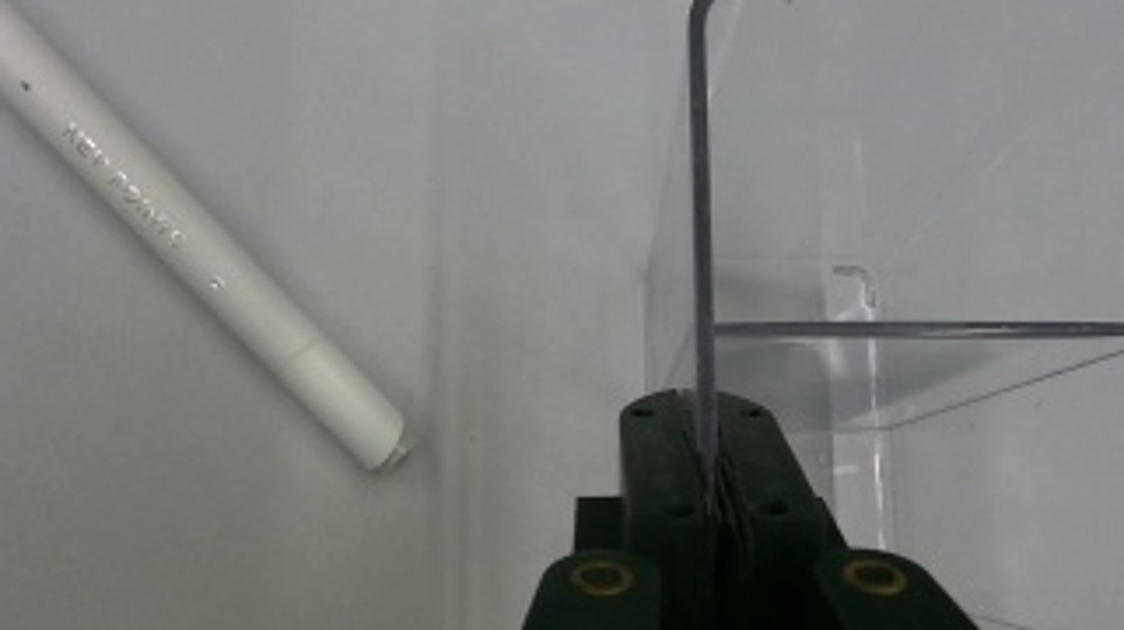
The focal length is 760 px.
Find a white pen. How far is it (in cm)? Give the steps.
Location: (47, 96)
Edges: (139, 232), (184, 189)
Size in the image = √((184 - 139)² + (232 - 189)²) = 62 px
True size ≈ 1.2 cm
Distance from the camera = focal length × true size / size in the image = 760 × 1.2 / 62 = 14.7 cm
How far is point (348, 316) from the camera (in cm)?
16.3
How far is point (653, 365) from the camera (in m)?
0.176
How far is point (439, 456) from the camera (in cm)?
16.5
